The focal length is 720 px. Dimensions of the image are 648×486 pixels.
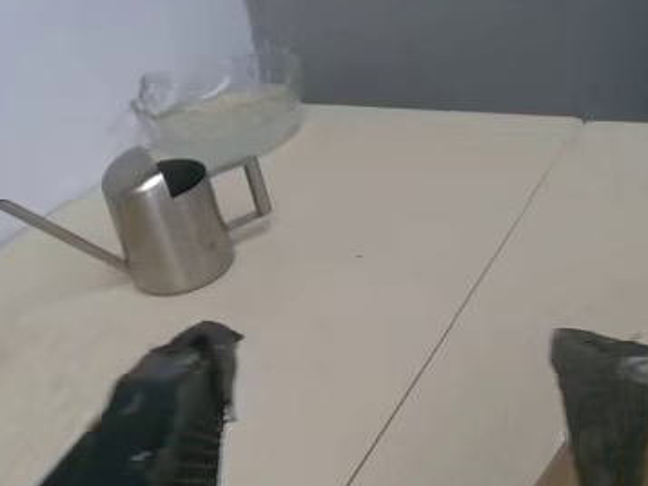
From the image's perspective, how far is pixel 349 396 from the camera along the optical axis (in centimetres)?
38.0

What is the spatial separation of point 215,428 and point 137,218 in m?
0.40

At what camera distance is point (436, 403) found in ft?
1.19

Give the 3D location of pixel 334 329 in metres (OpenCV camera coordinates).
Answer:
(0.007, 0.053, 0.433)

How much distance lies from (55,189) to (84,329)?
224mm

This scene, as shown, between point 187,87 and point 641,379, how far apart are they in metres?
0.71

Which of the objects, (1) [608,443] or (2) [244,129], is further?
(2) [244,129]

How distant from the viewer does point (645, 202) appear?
1.591ft

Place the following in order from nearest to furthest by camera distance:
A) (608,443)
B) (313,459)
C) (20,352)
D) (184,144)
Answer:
(608,443) < (313,459) < (20,352) < (184,144)

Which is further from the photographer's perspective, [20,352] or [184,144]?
[184,144]

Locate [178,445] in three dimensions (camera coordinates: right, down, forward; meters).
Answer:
(-0.015, 0.021, 0.075)

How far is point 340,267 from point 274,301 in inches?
2.06

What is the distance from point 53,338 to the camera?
477mm

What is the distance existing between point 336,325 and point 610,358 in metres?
0.35

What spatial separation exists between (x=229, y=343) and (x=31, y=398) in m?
0.38

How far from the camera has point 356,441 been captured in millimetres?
350

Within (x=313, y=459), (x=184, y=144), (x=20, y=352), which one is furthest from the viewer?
(x=184, y=144)

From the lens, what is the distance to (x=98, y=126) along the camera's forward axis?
0.69 meters

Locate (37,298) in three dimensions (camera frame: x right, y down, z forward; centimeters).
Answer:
(-21.0, 4.1, 52.6)

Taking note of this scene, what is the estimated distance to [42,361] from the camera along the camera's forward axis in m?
0.46

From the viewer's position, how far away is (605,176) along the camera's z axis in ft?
1.72

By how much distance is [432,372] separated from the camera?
0.38m

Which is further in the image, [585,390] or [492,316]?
[492,316]
